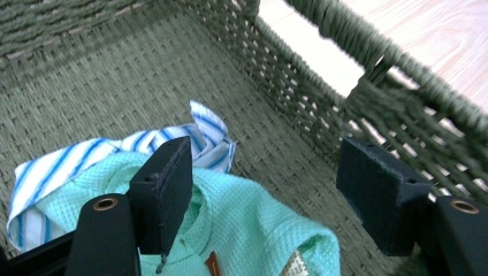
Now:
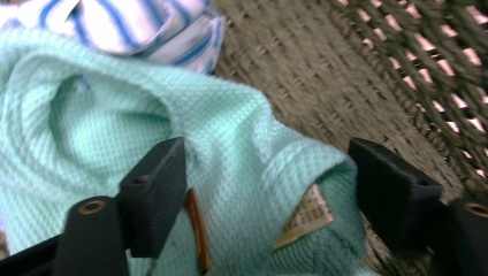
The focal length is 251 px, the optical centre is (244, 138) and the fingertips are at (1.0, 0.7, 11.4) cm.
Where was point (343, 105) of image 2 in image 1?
[314, 194]
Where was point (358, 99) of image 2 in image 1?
[323, 191]
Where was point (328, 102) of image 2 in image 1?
[303, 193]
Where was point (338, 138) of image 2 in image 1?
[313, 218]
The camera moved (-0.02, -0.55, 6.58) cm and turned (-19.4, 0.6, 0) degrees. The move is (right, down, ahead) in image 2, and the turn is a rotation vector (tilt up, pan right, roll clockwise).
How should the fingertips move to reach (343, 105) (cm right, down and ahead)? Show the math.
Match in image 1: (314, 194)
Lens distortion: small
With the camera's turn undone = (314, 194) rotated by (19.4, -0.6, 0) degrees = (310, 108)
Parallax in x = 310 - 343 = -33 px
Pixels from centre = 310 - 244 = 66 px
Depth = (focal length * move right - pixels from centre * move ahead) / parallax = (251 * (-0.02) - 66 * 6.58) / (-33) = (-5.02 - 434.28) / (-33) = -439.3 / (-33) = 13.3 cm
Right of the camera = (x - centre x) * depth / focal length = (343 - 244) * 13.3 / 251 = 5.2 cm
Down from the camera = (y - centre y) * depth / focal length = (105 - 138) * 13.3 / 251 = -1.7 cm
Offset = (right, down, depth) - fingertips = (5.2, -1.7, 13.3) - (1.0, 0.7, 11.4) = (4.2, -2.4, 1.9) cm
Between the fingers? no
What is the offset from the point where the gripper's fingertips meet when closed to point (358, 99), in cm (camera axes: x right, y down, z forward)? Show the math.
Match in image 1: (323, 191)
Lens distortion: small
With the camera's turn undone = (323, 191) rotated by (19.4, -0.6, 0) degrees = (319, 105)
Parallax in x = 319 - 358 = -39 px
Pixels from centre = 319 - 244 = 75 px
Depth = (focal length * move right - pixels from centre * move ahead) / parallax = (251 * (-0.02) - 75 * 6.58) / (-39) = (-5.02 - 493.5) / (-39) = -498.52 / (-39) = 12.8 cm
Right of the camera = (x - centre x) * depth / focal length = (358 - 244) * 12.8 / 251 = 5.8 cm
Down from the camera = (y - centre y) * depth / focal length = (99 - 138) * 12.8 / 251 = -2.0 cm
Offset = (right, down, depth) - fingertips = (5.8, -2.0, 12.8) - (1.0, 0.7, 11.4) = (4.8, -2.7, 1.4) cm
Between the fingers? no
